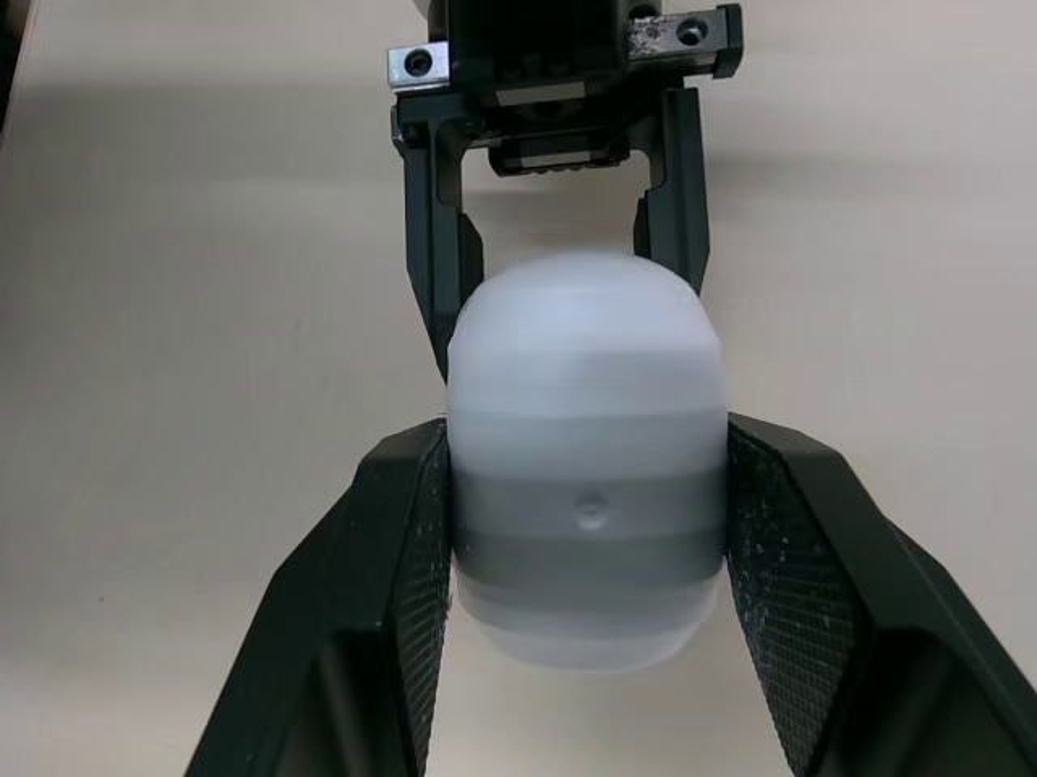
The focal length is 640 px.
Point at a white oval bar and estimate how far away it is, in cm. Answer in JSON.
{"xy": [588, 403], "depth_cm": 8.0}
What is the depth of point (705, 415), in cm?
8.4
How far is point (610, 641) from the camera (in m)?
0.086
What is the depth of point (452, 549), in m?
0.091
